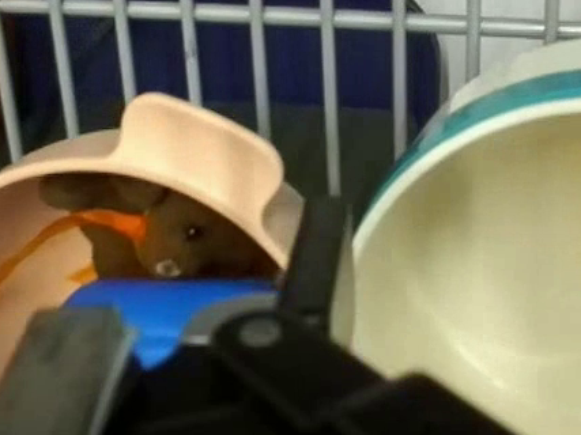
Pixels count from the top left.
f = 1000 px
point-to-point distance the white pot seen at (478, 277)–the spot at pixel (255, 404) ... 145 millimeters.
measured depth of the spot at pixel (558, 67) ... 219 millimeters.
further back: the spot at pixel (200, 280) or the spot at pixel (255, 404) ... The spot at pixel (200, 280).
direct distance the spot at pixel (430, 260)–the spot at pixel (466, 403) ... 146 millimeters.
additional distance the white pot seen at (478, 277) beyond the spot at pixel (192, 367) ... 125 millimeters.
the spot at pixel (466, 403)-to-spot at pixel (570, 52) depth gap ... 132 millimeters.
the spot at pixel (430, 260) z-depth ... 240 millimeters.
